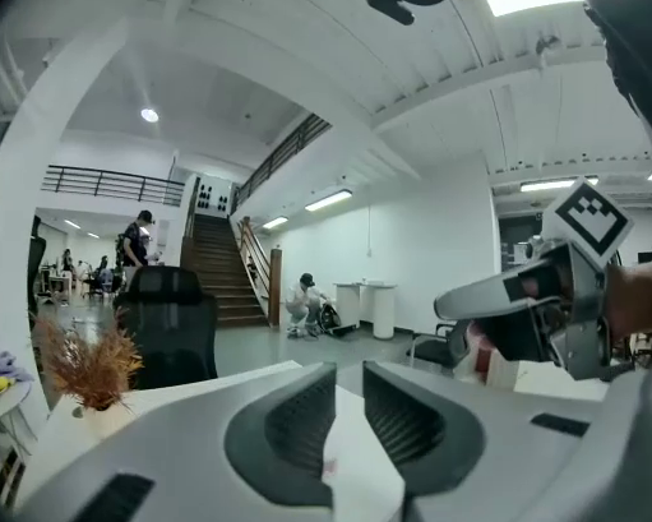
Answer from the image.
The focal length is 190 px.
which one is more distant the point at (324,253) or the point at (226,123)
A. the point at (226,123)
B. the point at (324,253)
A.
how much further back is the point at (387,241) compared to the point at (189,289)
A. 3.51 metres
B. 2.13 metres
B.
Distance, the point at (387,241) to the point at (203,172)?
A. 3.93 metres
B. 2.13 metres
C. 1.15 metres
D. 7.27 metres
D.
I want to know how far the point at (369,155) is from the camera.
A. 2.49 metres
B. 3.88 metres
A.
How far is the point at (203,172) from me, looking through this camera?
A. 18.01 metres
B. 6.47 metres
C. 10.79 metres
B.
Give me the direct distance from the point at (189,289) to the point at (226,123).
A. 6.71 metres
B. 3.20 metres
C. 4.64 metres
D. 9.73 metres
A.
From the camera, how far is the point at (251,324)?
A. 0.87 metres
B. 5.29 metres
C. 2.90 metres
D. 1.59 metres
C.
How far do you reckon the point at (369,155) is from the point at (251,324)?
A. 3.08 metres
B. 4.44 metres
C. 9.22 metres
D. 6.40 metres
A.
